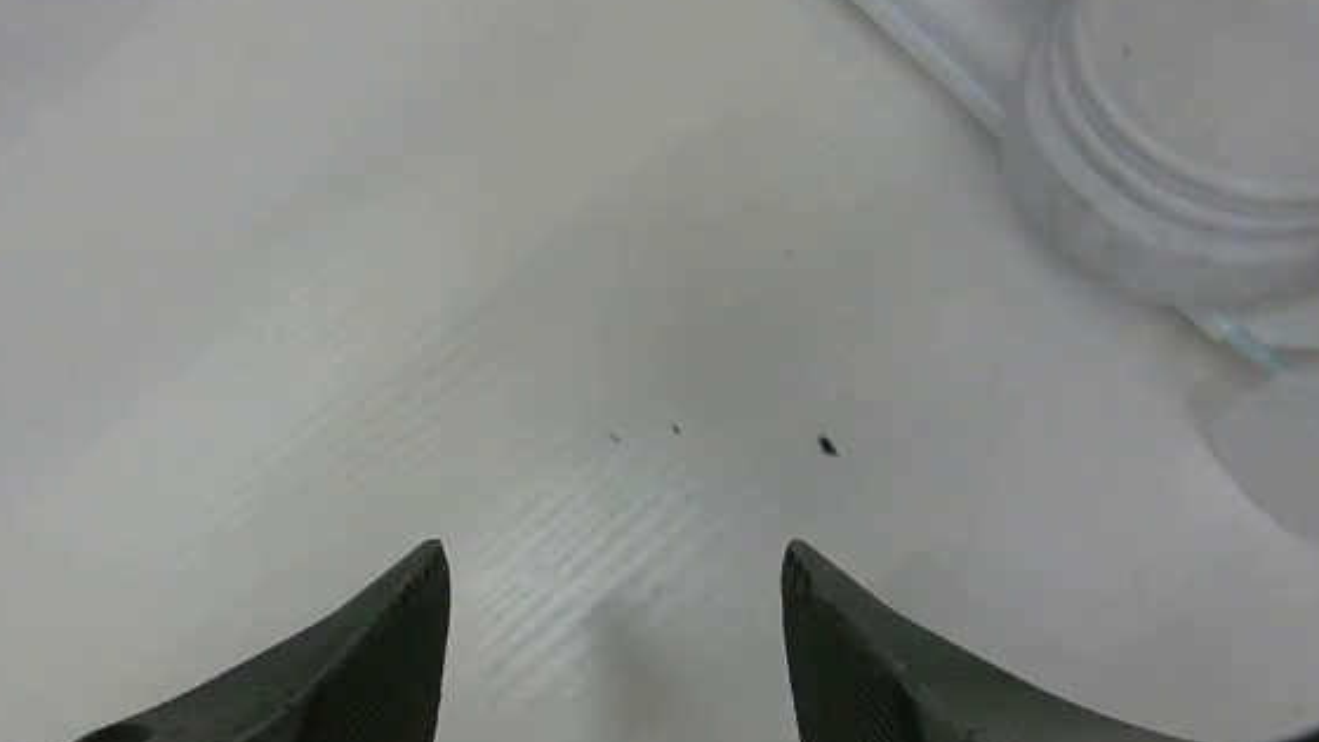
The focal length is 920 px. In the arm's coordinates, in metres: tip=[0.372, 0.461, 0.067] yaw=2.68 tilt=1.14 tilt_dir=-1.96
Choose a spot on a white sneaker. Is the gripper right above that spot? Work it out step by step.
White sneaker: pixel (1197, 121)
Spot straight below the gripper: (654, 600)
Offset right in the image ≈ 0.092 m
Offset up in the image ≈ 0.064 m
Image right, in the arm's axes = (cos(yaw), sin(yaw)) = (cos(2.68), sin(2.68)) = (-0.895, 0.445)
Image up, in the arm's axes = (-sin(yaw), cos(yaw)) = (-0.445, -0.895)
Move = offset right × image right + offset up × image up = 0.092 × (-0.895, 0.445) + 0.064 × (-0.445, -0.895) = (-0.111, -0.016) m
Target = tip + move = (0.372, 0.461) + (-0.111, -0.016) = (0.261, 0.445) m
Distance to move = √((-0.111)² + (-0.016)²) = 0.112 m
Lined up (within 0.02 m)? 0.112 ≥ 0.02, so no
